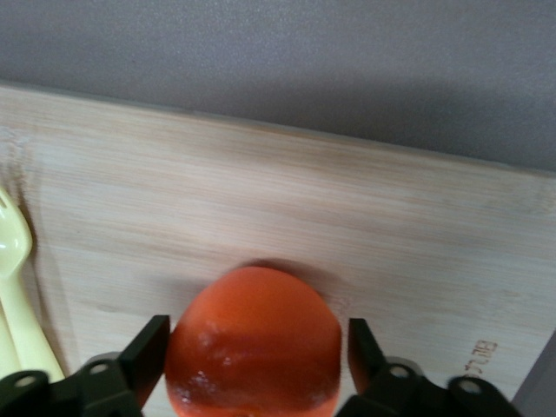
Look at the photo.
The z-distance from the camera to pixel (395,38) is 0.13 m.
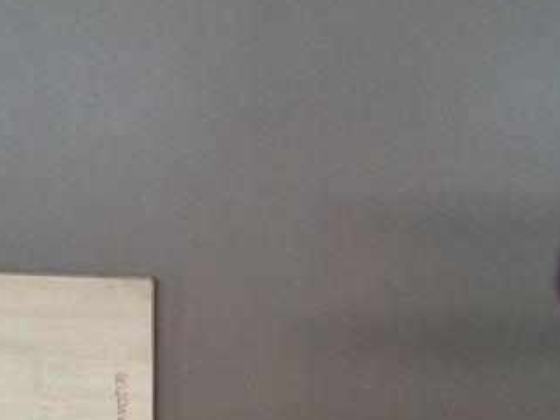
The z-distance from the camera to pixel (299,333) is 0.59 m.
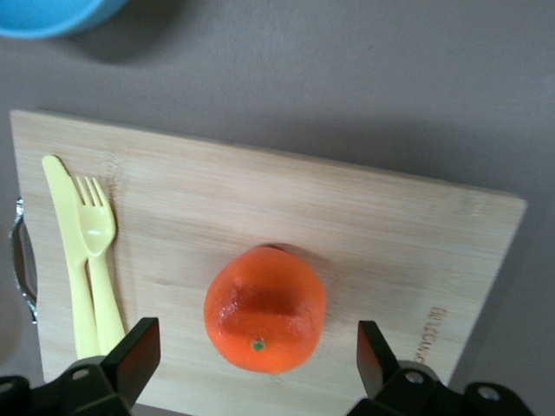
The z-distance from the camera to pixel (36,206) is 0.24 m.
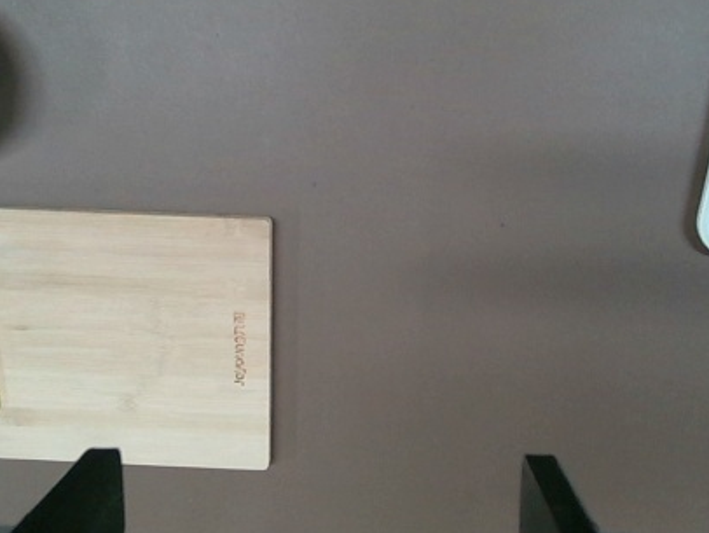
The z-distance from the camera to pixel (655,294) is 0.60 m.
